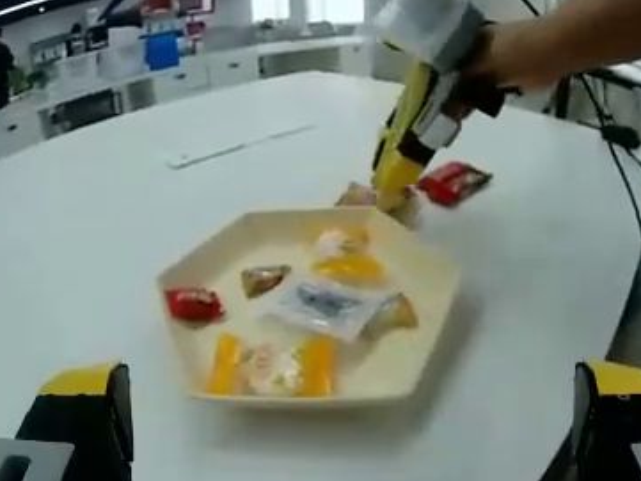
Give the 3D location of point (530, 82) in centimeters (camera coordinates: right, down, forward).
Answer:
(17.0, -12.7, 25.1)

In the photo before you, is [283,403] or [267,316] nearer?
[283,403]

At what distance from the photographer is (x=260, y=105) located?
868 mm

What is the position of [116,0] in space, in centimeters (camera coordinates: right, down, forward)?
(-365.7, -406.3, 482.5)

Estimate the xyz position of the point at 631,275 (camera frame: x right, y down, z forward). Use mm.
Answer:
(300, 42, 271)

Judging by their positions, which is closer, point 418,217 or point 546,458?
point 546,458

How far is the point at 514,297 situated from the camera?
0.898 feet

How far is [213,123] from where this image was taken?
76.5 centimetres

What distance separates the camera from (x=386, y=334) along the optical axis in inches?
9.68

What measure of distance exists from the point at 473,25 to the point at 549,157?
0.38 metres

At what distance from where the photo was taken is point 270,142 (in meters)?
0.62

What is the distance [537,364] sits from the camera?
0.21 meters

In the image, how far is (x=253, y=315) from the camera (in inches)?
10.66

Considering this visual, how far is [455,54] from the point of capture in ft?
0.84

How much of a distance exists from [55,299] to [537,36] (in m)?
0.48

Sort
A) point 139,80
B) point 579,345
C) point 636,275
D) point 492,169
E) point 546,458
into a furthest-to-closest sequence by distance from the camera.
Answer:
1. point 139,80
2. point 492,169
3. point 636,275
4. point 579,345
5. point 546,458

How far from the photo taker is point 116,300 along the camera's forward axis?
0.968 ft

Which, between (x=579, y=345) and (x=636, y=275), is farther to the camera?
(x=636, y=275)

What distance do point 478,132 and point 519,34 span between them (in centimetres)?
42.1

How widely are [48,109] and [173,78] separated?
91.0cm

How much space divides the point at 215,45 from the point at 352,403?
421.4 centimetres

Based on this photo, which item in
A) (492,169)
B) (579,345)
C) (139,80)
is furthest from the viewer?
(139,80)
